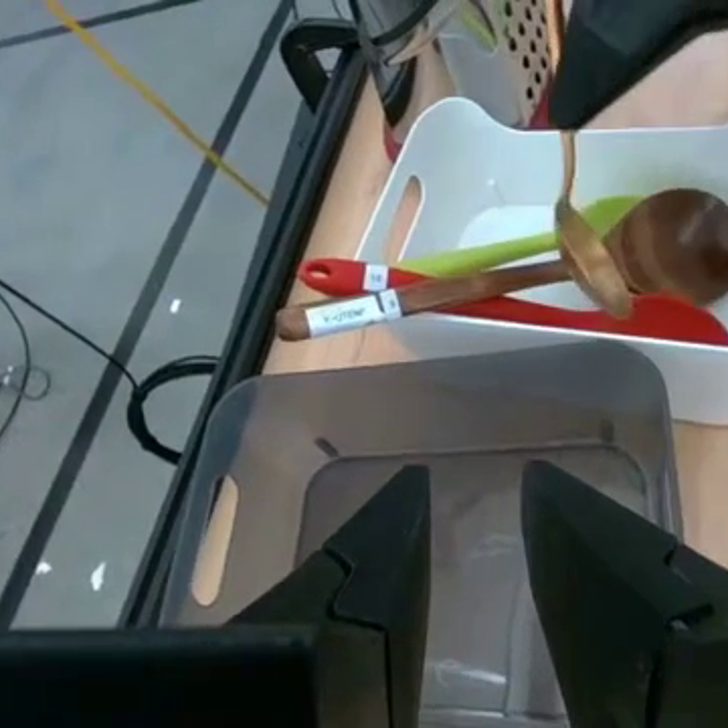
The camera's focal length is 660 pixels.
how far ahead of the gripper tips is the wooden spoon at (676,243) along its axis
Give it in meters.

Approximately 0.221m.

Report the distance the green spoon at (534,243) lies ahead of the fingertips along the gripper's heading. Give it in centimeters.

Approximately 22.4cm.

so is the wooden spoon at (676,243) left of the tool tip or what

No.

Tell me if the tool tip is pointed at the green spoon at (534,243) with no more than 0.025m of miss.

No.

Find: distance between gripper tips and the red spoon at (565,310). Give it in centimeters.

Approximately 19.2cm.

